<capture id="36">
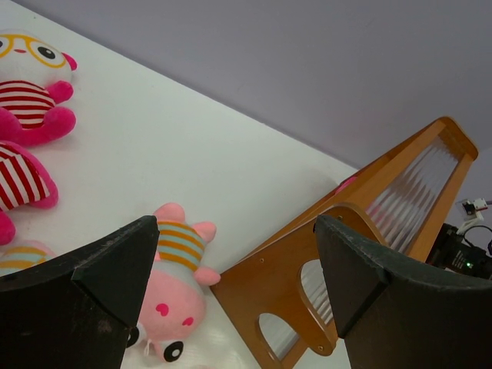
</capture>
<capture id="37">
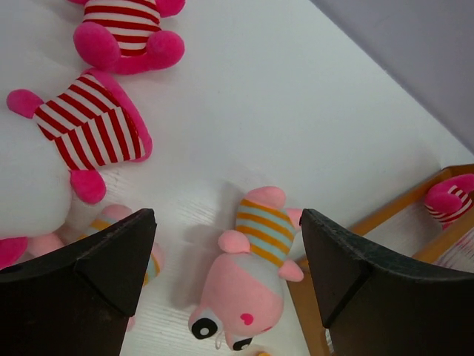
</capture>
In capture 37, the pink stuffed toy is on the left.
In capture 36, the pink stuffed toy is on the left.
